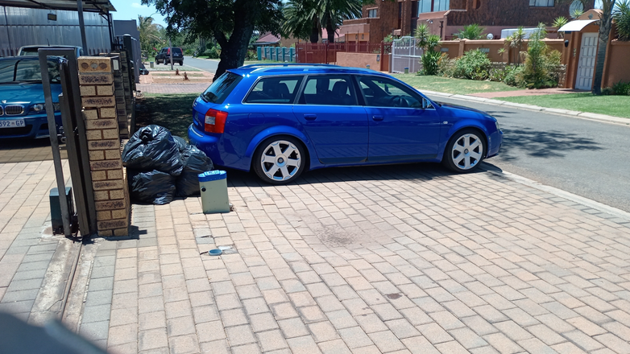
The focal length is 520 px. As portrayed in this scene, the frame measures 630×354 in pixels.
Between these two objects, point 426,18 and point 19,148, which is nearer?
point 19,148

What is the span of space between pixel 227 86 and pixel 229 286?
3712 millimetres

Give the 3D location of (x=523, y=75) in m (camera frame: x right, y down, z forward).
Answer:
(9.12, -4.47, 22.89)

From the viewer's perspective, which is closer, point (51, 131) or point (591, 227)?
point (51, 131)

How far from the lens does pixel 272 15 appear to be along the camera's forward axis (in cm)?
1439

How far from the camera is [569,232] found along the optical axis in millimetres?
5561

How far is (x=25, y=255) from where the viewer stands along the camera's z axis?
4.59m

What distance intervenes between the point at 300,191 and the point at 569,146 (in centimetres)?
625

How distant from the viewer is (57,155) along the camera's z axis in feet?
15.4

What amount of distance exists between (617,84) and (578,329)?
736 inches

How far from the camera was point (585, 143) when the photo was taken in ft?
34.9

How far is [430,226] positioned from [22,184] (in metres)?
5.18

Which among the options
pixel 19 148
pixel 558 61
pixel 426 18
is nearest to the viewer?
pixel 19 148

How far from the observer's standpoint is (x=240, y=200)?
641cm

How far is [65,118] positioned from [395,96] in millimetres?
4606

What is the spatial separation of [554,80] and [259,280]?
21.8 metres

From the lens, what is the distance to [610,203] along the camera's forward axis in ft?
22.0

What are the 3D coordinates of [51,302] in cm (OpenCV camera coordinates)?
(-190, 91, 379)

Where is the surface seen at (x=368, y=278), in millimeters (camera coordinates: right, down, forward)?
(453, 862, 4422)

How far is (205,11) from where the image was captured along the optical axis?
13488 millimetres

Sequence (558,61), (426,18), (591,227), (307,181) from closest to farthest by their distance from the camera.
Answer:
(591,227) < (307,181) < (558,61) < (426,18)

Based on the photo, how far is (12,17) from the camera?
1955cm

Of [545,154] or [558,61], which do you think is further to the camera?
[558,61]
